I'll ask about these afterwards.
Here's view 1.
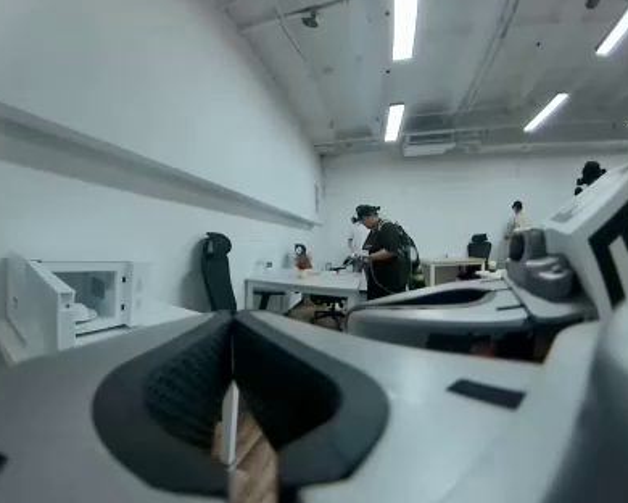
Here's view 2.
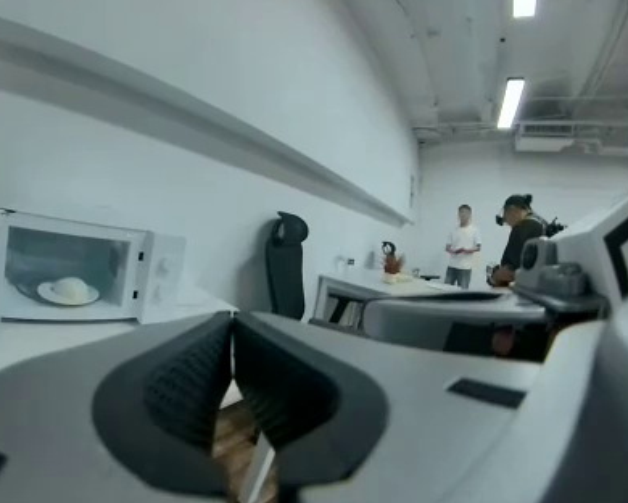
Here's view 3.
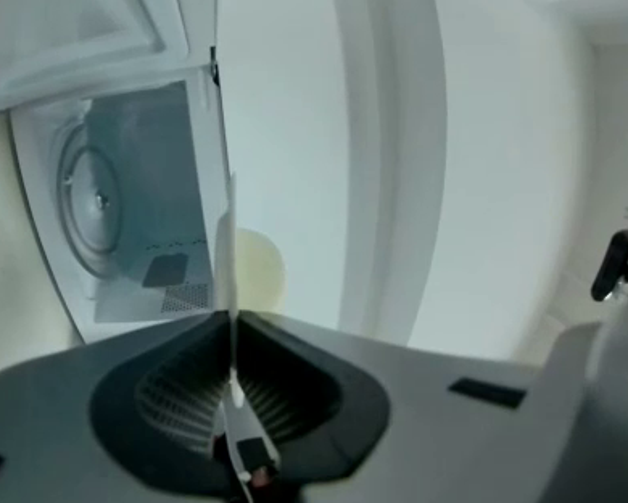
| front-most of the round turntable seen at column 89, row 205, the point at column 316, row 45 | the round turntable seen at column 89, row 205 |
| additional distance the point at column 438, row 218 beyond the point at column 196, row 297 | 0.9 feet |
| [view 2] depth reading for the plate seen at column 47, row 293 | 1.2 feet |
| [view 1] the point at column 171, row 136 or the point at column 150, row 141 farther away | the point at column 171, row 136 |
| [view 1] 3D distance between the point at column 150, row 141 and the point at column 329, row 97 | 9.7 feet |
